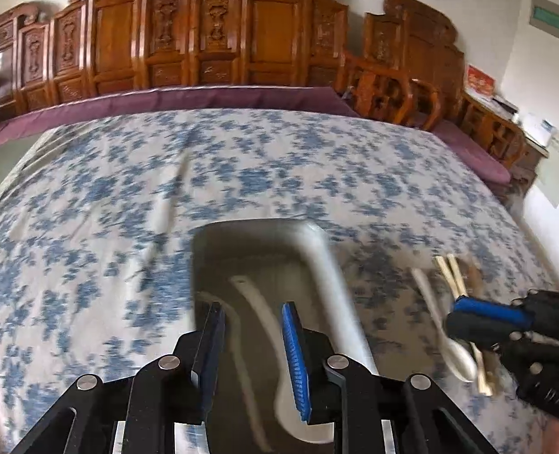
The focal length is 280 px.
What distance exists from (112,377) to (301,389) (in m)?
0.196

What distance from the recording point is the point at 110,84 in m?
0.944

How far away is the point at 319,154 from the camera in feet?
1.555

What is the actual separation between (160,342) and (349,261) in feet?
0.718

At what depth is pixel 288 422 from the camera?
0.572 ft

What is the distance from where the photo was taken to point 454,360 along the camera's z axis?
23.1cm

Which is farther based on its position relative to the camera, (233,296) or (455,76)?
(455,76)

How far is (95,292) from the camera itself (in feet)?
0.744

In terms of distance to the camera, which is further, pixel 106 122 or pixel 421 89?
pixel 421 89

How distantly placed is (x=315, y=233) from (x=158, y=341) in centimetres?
17.4

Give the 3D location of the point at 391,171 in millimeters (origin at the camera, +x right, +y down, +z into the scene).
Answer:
(212, -105, 480)

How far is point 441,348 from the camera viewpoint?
24.0cm

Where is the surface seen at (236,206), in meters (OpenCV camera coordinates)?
(-0.054, -0.026, 0.346)

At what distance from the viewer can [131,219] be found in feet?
0.999

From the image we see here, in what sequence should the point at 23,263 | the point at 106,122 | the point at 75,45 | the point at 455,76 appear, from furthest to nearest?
the point at 455,76 → the point at 75,45 → the point at 106,122 → the point at 23,263

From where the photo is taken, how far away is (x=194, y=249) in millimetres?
226

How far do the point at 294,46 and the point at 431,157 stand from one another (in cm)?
83.8

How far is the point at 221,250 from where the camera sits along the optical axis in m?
0.259

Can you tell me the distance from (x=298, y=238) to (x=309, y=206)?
0.106 meters

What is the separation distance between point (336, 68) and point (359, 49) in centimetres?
19.0

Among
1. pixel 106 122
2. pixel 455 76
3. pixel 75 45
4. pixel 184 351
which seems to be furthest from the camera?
pixel 455 76

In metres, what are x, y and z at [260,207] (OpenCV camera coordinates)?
(-0.024, -0.025, 0.351)

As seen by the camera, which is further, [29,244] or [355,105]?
[355,105]
